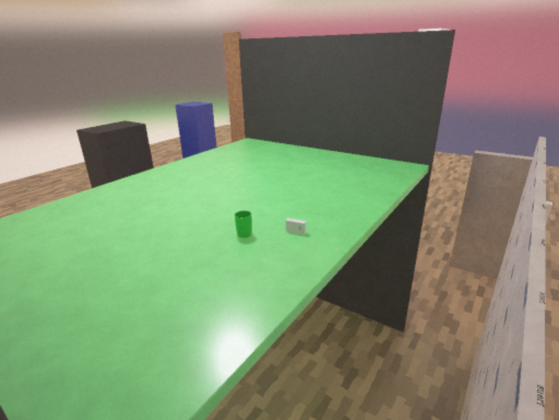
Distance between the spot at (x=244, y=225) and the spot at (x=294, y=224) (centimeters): 13.7
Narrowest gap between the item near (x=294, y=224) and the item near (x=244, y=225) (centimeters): 9.2
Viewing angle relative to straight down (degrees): 65
